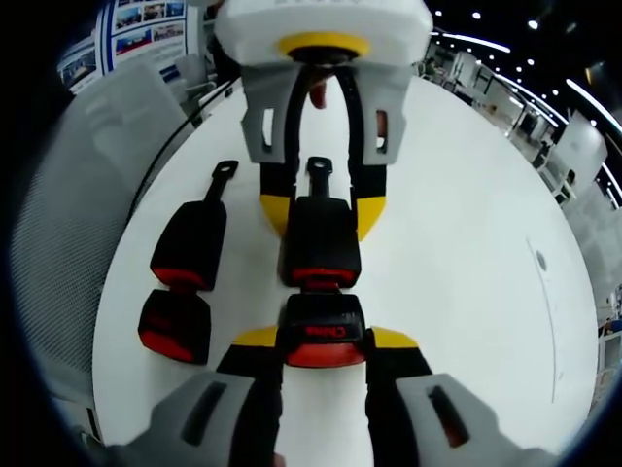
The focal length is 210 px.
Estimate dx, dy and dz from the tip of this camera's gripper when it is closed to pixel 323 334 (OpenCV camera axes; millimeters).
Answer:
(-1, -10, -22)

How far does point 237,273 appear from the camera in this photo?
0.492 feet

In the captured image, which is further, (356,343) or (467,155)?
(467,155)

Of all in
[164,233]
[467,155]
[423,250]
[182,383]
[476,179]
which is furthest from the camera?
[467,155]

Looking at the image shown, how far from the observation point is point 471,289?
0.520 feet

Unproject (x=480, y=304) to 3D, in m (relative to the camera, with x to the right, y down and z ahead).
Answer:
(0.163, 0.066, 0.150)

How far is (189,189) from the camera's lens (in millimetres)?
196

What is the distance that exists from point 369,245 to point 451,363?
129 millimetres

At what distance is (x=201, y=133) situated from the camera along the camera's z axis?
26.8cm

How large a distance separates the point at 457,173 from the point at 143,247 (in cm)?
43.8

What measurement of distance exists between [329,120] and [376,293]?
293mm

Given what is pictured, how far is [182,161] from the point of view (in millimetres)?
224

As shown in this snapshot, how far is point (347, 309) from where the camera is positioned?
0.115 metres

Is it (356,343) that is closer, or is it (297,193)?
(356,343)

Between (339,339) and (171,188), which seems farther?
(171,188)

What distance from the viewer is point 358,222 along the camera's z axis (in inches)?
5.61

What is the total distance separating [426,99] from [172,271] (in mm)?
872

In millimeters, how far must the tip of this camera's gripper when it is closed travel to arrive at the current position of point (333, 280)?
35

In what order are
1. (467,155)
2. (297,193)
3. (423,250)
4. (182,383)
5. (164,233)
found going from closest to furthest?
1. (182,383)
2. (164,233)
3. (423,250)
4. (297,193)
5. (467,155)

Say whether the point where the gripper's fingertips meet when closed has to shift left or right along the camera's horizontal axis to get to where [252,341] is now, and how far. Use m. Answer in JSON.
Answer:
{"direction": "left", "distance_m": 0.034}

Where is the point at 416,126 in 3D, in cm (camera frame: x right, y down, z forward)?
(21.0, -23.7, 35.6)

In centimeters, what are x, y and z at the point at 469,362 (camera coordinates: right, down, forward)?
(13.4, 10.9, 11.8)

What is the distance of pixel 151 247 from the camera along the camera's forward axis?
151mm

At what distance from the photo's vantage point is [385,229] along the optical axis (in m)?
0.188

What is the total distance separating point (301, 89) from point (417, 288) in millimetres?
168

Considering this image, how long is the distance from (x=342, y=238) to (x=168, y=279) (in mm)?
131

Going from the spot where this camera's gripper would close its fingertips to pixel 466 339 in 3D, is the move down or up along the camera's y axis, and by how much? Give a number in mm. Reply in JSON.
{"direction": "down", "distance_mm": 28}
